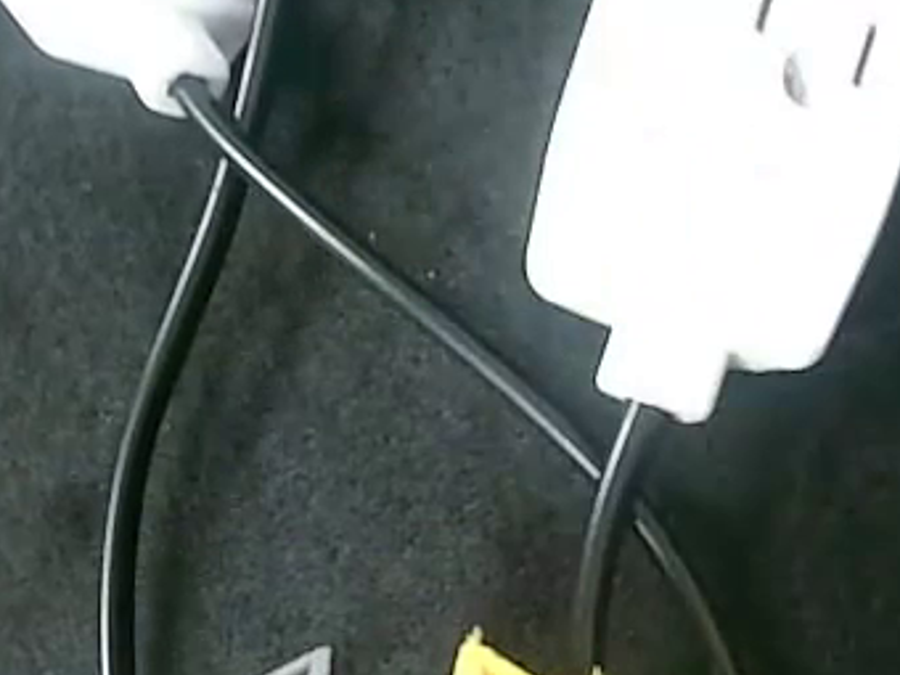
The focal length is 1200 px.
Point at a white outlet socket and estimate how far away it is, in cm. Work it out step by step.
Position in the image: (750, 117)
Endpoints: (571, 69), (898, 176)
Apparent size = √((898 − 571)² + (176 − 69)²) = 344 px
True size ≈ 3.3 cm
Distance = focal length × true size / apparent size = 1200 × 3.3 / 344 = 11.5 cm
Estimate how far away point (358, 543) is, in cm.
15.2
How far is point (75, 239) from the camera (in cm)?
16.5
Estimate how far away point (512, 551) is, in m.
0.145
